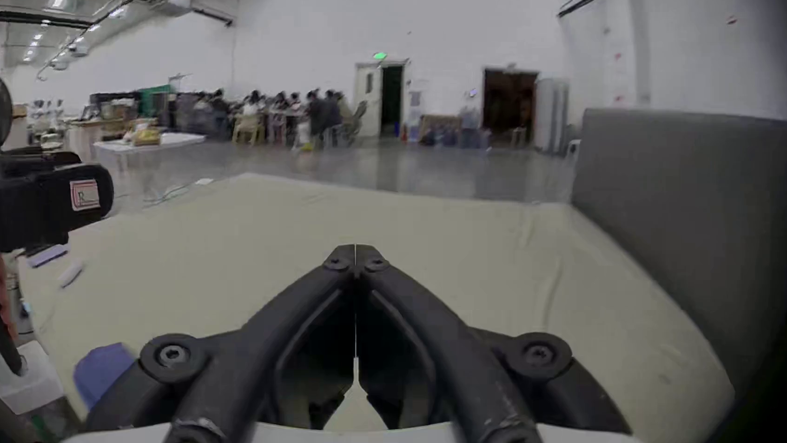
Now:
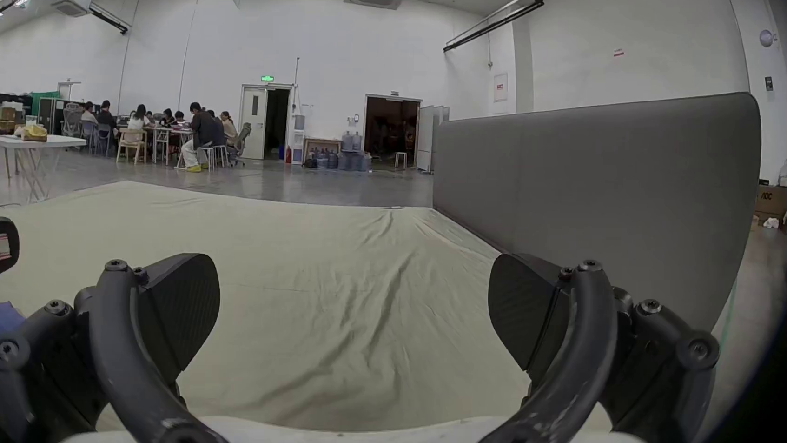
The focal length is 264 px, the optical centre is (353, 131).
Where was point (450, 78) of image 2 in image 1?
[566, 47]
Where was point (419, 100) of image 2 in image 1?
[537, 72]
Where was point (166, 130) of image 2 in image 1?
[281, 114]
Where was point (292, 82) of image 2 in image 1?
[405, 58]
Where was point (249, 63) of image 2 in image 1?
[360, 40]
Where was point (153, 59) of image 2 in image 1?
[262, 45]
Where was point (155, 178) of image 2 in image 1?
[273, 165]
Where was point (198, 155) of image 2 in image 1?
[315, 138]
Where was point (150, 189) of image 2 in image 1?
[275, 181]
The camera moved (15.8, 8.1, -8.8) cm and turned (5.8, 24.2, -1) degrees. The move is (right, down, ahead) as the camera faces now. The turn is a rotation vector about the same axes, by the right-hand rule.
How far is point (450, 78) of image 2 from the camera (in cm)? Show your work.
In image 1: (566, 47)
Lens distortion: too large to triangulate
Depth by eye ≈ 792.7 cm
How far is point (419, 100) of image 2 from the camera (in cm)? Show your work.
In image 1: (537, 72)
Lens distortion: too large to triangulate
Depth by eye ≈ 775.9 cm
